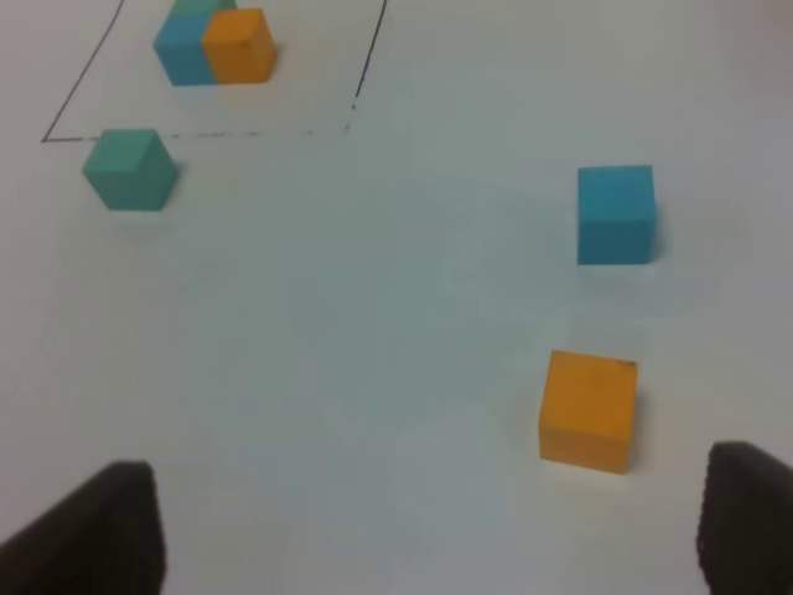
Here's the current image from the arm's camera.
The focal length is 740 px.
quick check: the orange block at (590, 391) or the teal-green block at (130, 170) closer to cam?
The nearer one is the orange block.
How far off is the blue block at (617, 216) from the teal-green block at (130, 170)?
Just about 316 mm.
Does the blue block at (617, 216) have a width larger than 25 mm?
yes
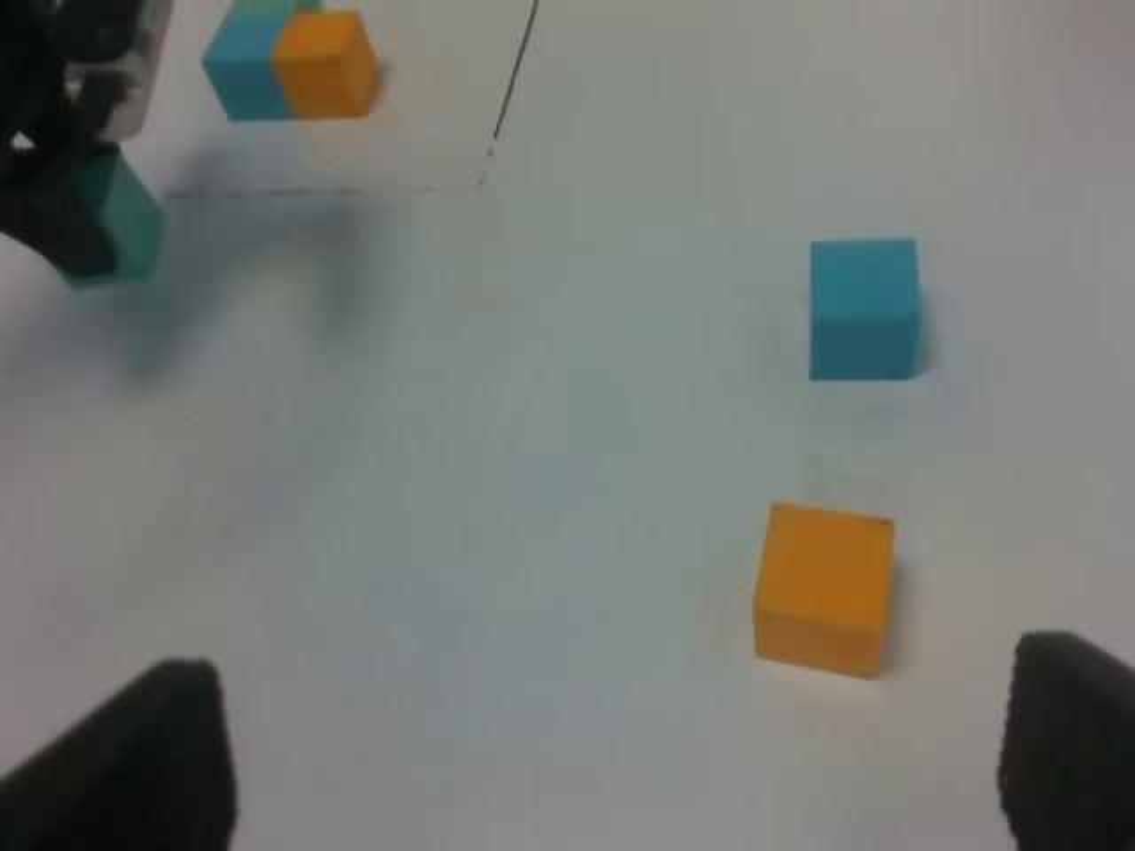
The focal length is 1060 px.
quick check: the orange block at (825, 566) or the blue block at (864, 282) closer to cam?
The nearer one is the orange block.
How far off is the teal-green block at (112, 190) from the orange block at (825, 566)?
Just about 304 mm.
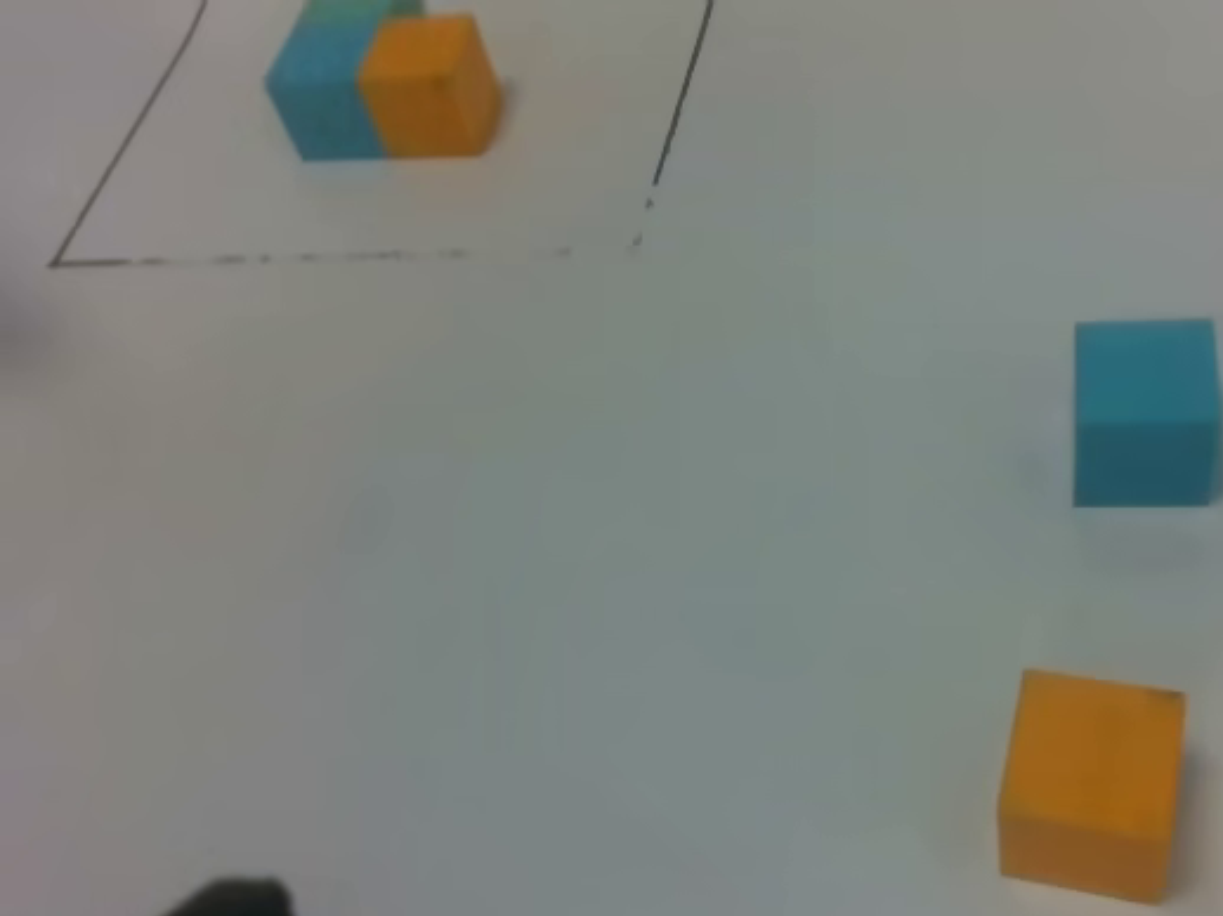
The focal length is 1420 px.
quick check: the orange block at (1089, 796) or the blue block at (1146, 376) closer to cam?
The nearer one is the orange block.
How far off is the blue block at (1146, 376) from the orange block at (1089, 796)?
Just about 137 mm.
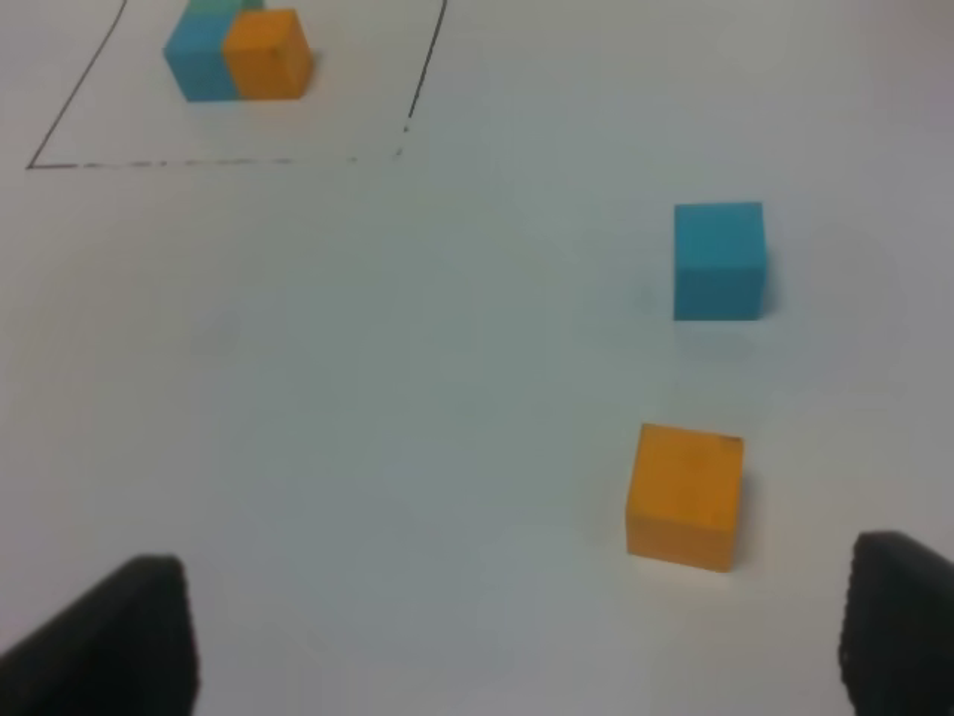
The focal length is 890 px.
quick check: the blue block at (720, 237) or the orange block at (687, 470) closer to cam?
The nearer one is the orange block.
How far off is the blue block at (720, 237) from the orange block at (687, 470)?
Just about 123 mm.
